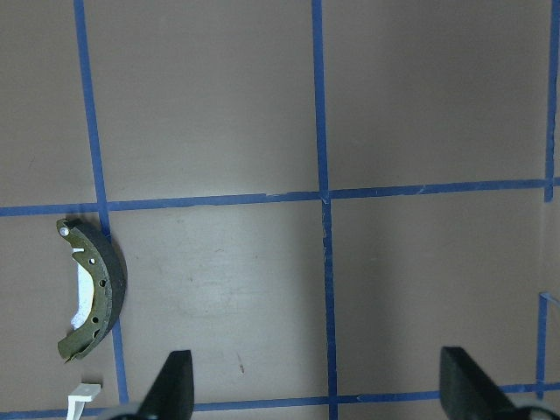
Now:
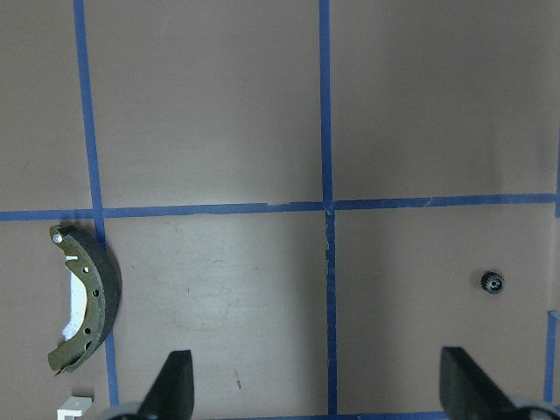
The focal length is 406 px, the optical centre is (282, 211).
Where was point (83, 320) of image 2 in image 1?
[91, 309]
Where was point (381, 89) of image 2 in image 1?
[373, 81]
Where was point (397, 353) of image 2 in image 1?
[394, 336]
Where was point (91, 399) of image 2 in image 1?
[100, 385]
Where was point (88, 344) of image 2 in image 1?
[96, 332]
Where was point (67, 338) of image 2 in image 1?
[76, 327]
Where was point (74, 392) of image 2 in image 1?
[84, 378]
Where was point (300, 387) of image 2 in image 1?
[301, 370]
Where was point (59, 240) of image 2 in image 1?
[66, 233]
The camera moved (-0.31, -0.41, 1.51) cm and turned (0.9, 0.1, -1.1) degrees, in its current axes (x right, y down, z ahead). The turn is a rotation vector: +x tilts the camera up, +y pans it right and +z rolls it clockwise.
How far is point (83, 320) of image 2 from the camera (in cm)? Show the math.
Match in image 1: (91, 309)
Lens distortion: small
Without the rotation = (91, 309) rotated by (-0.9, -0.1, 1.1) degrees = (87, 312)
Parallax in y = 312 - 320 = -8 px, too small to triangulate
Depth ~ 42.1 cm
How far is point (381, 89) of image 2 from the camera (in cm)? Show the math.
Match in image 1: (373, 81)
Lens distortion: small
Without the rotation = (373, 81) rotated by (-0.9, -0.1, 1.1) degrees = (374, 90)
Parallax in x = 374 - 381 = -7 px, too small to triangulate
Depth ~ 40.8 cm
